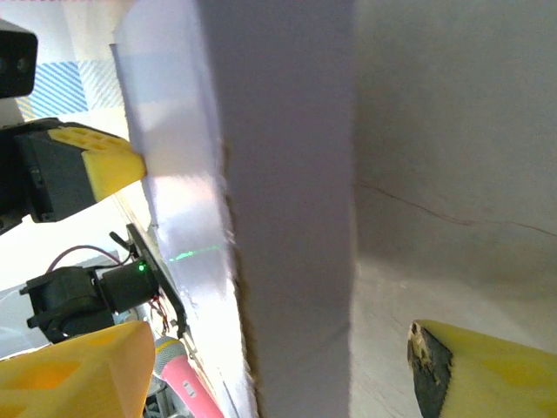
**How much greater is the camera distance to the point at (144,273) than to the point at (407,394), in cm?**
34.3

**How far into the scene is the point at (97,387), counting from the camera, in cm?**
6.7

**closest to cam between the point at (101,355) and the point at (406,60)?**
point at (101,355)

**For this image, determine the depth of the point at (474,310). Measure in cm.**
10.0

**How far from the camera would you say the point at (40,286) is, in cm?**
42.1

